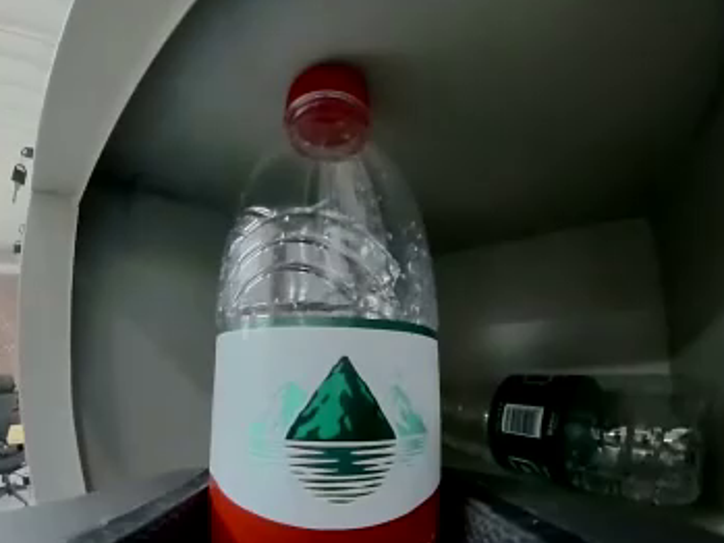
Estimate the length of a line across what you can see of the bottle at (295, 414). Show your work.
Actual size ≈ 6.2 cm
Edges: (214, 414), (438, 414)
Size in the image = 438 - 214 = 224 px
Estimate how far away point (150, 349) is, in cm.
17.9
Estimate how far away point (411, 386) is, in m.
0.08
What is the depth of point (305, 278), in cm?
7.8
